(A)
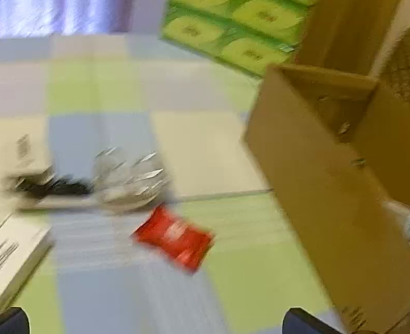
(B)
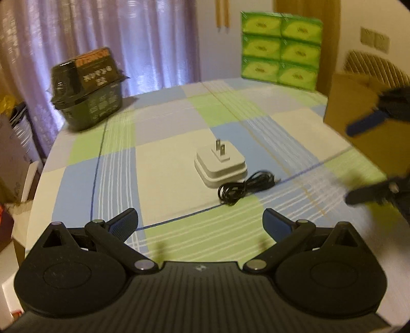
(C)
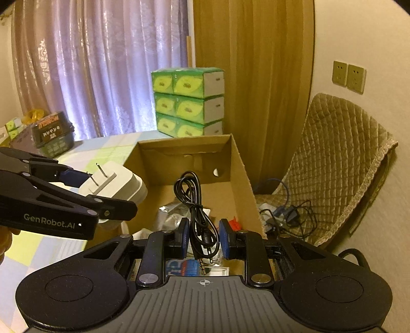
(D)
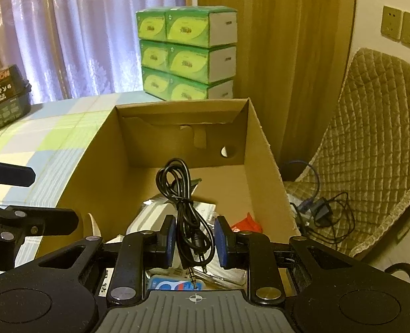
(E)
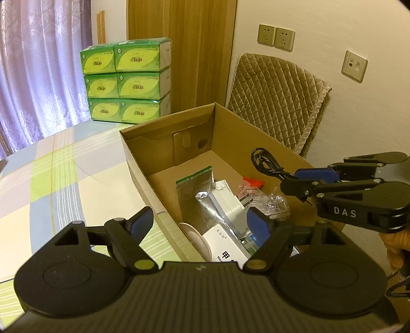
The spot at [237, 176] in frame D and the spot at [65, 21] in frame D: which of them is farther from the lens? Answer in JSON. {"estimate": "spot at [65, 21] in frame D"}
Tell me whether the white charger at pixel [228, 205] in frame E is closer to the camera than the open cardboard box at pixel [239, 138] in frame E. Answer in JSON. {"estimate": true}
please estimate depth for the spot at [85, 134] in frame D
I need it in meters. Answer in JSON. {"estimate_m": 0.533}
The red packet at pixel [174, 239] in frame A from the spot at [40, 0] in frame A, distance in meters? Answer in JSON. {"estimate_m": 1.375}
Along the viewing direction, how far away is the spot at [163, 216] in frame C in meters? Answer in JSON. {"estimate_m": 0.310}
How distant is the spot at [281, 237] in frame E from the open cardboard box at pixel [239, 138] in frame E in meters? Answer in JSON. {"estimate_m": 0.311}
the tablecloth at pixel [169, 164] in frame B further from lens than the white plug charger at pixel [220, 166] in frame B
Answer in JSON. {"estimate": true}
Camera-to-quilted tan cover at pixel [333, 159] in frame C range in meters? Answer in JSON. {"estimate_m": 0.532}
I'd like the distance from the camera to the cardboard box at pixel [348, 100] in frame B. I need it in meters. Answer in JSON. {"estimate_m": 0.284}
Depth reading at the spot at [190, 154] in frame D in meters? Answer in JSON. {"estimate_m": 0.417}
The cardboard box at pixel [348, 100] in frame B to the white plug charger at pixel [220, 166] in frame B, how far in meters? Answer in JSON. {"estimate_m": 0.302}
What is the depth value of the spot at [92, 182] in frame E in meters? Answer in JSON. {"estimate_m": 0.375}
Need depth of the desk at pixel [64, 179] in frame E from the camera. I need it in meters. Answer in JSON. {"estimate_m": 0.370}
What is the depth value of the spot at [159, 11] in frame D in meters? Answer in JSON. {"estimate_m": 0.487}
